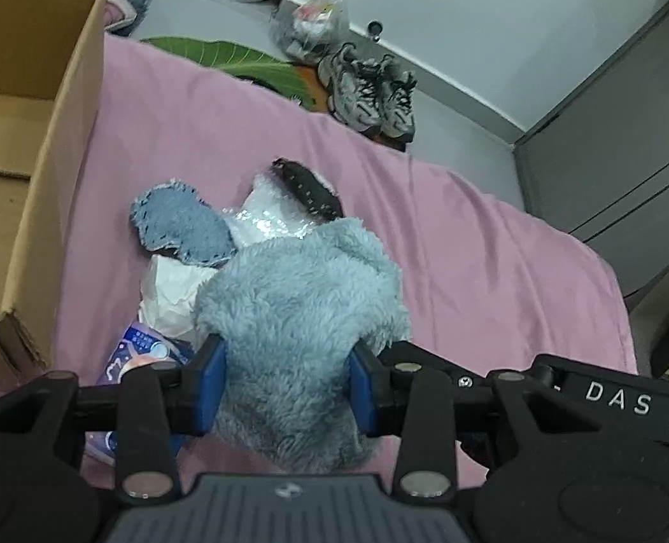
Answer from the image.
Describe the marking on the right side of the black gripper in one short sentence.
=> It has the letters "DAS" printed in white.
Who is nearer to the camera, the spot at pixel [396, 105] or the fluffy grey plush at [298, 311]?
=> the fluffy grey plush at [298, 311]
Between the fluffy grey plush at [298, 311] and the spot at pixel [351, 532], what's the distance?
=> 8.8 cm
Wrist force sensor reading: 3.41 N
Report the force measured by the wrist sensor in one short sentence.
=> The wrist sensor measures a force of 3.41 N.
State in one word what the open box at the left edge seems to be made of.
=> Cardboard
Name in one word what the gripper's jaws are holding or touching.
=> Plush
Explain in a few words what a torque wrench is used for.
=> Tightening bolts to a set torque
